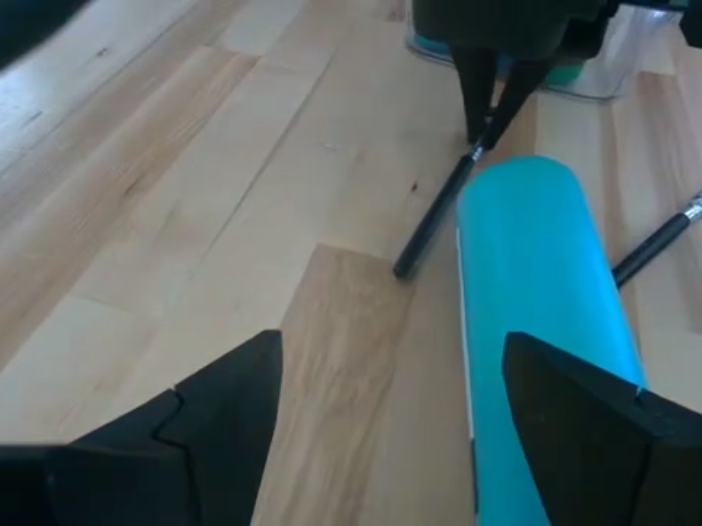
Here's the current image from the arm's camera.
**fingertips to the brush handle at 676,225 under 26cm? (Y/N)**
Y

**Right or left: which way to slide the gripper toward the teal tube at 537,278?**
right

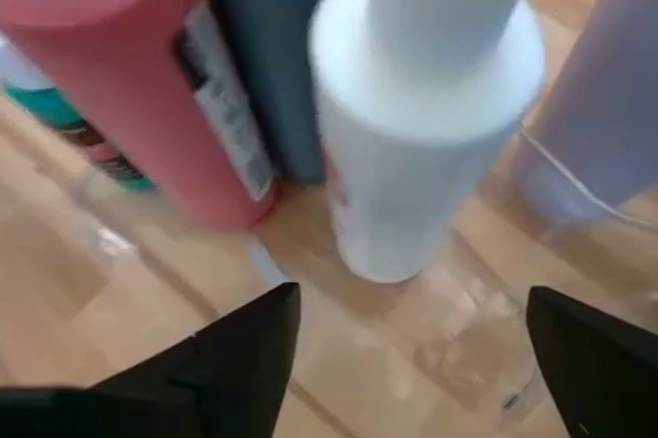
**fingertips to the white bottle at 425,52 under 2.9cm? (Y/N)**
N

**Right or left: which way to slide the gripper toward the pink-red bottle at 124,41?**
left

